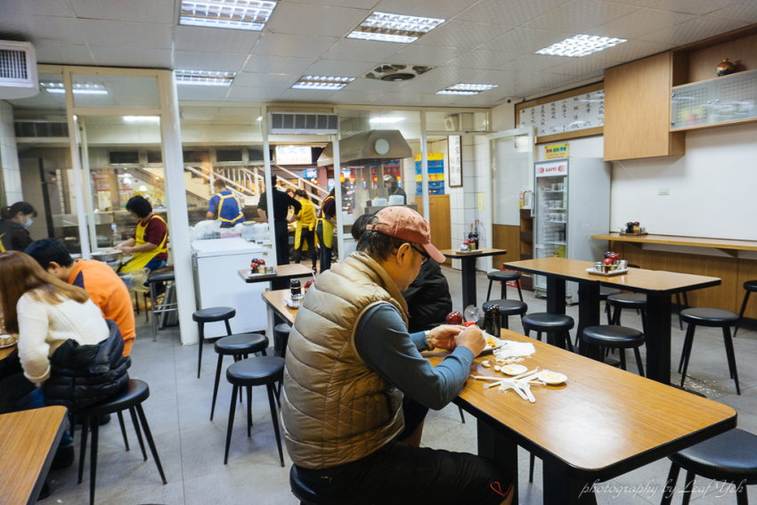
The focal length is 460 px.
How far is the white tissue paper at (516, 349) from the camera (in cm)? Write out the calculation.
Edges: (493, 351), (535, 350)
Actual size ≈ 17.7 cm
Size in pixels = √((535 - 493)² + (351 - 350)²) = 42 px
Distance from the camera = focal length · actual size / size in pixels = 460 · 17.7 / 42 = 193.9 cm
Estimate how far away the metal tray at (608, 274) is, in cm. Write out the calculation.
Edges: (586, 271), (627, 272)
Actual size ≈ 31.9 cm
Size in pixels = √((627 - 586)² + (272 - 271)²) = 41 px
Distance from the camera = focal length · actual size / size in pixels = 460 · 31.9 / 41 = 357.9 cm
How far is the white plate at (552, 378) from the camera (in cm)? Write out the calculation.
Edges: (538, 374), (566, 381)
Actual size ≈ 9.9 cm
Size in pixels = √((566 - 538)² + (381 - 374)²) = 29 px
Distance from the camera = focal length · actual size / size in pixels = 460 · 9.9 / 29 = 157.0 cm
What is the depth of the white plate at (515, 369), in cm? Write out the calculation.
Edges: (500, 369), (527, 369)
Actual size ≈ 10.3 cm
Size in pixels = 527 - 500 = 27 px
Distance from the camera = focal length · actual size / size in pixels = 460 · 10.3 / 27 = 175.5 cm
